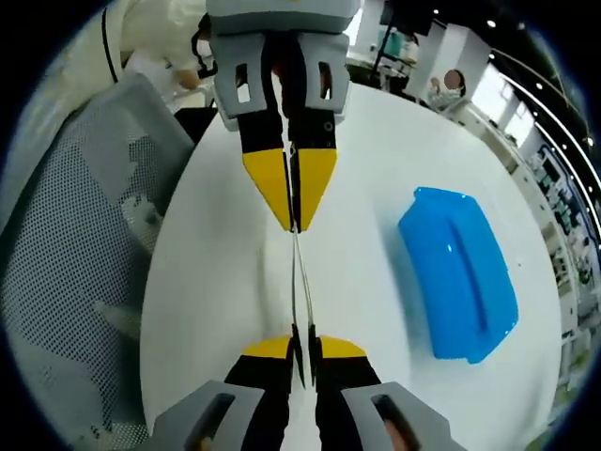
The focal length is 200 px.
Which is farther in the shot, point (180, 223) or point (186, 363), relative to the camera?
point (180, 223)

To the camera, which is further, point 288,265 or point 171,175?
point 171,175

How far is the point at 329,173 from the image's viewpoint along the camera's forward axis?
9.8cm

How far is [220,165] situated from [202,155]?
0.039 m

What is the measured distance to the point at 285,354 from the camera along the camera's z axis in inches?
3.10

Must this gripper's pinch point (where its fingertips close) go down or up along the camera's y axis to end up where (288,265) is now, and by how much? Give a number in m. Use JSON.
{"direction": "up", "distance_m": 0.042}

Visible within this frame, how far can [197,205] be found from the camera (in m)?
0.175

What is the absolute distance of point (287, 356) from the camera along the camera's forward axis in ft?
0.255

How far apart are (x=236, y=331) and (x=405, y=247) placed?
17.2cm

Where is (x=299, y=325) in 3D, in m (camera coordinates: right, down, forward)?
(-0.003, 0.062, 0.136)

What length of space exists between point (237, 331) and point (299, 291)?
56 mm

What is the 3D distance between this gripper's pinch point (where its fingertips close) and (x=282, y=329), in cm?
2.0

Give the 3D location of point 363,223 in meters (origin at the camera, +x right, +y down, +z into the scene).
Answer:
(0.061, -0.017, 0.190)

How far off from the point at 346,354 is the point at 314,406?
2.89 inches

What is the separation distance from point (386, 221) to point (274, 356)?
6.77 inches

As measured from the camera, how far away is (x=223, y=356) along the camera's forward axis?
0.380 feet

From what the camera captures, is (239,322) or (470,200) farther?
(470,200)

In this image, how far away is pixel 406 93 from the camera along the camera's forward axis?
1.549m

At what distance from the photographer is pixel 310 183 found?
99 millimetres

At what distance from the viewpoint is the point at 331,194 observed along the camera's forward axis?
20.4 cm

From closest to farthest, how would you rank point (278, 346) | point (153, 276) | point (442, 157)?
point (278, 346) → point (153, 276) → point (442, 157)

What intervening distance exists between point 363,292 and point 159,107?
31.2 centimetres

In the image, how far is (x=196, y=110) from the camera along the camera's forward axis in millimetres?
573

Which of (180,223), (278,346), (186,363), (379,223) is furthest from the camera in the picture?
(379,223)

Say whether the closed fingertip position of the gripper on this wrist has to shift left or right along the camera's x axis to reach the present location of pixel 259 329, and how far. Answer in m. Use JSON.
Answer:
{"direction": "left", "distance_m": 0.035}

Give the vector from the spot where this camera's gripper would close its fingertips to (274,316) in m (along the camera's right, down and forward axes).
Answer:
(-0.024, -0.007, 0.011)

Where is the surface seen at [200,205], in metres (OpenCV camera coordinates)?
(-0.101, -0.035, 0.176)
